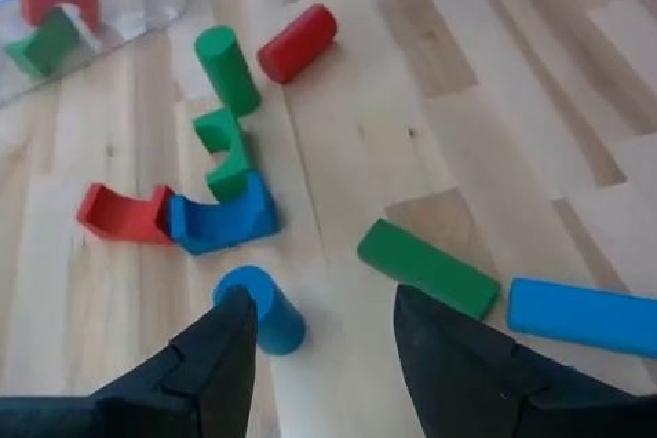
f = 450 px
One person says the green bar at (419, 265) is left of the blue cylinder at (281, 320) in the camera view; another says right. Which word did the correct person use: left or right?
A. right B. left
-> A
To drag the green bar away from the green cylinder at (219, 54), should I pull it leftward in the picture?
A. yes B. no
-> B
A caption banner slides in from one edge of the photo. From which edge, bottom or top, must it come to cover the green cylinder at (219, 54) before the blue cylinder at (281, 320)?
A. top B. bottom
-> A
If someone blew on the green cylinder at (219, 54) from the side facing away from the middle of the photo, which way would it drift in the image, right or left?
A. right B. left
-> A
